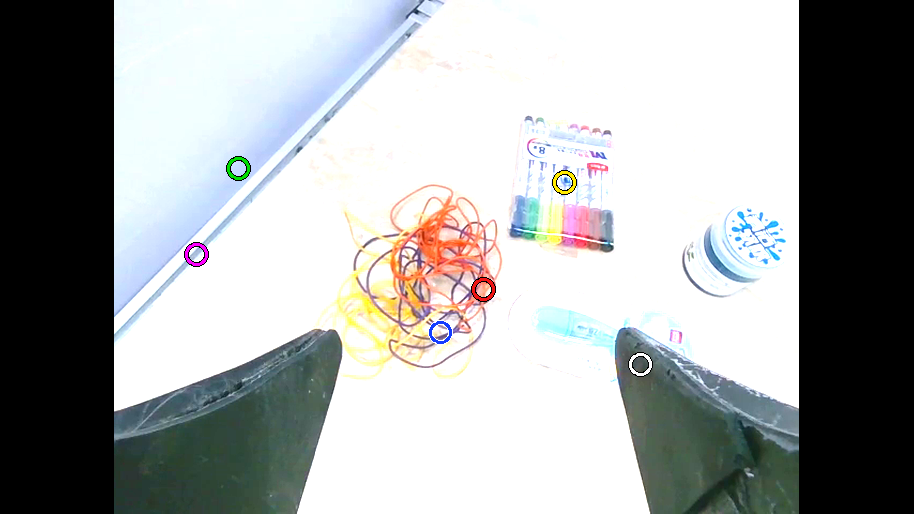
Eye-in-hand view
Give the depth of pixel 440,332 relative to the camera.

Around 0.396 metres.

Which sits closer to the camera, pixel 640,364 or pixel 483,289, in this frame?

Pixel 640,364.

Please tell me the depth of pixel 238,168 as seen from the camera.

Around 0.465 metres.

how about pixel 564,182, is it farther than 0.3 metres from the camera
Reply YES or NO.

YES.

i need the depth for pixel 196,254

Around 0.430 metres.

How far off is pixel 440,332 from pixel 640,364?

Around 0.285 metres.

